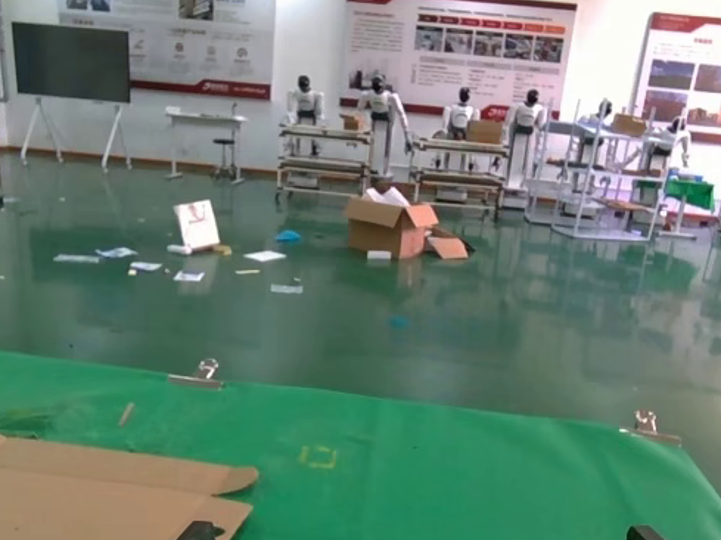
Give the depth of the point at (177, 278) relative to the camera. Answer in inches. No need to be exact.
144 inches
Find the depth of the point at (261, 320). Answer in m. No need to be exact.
3.11 meters
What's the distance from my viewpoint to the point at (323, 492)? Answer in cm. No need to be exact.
56 centimeters
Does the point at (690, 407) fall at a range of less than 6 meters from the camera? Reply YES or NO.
YES
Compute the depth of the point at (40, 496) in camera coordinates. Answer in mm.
508 millimeters
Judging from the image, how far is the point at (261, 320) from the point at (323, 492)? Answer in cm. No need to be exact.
259 centimeters
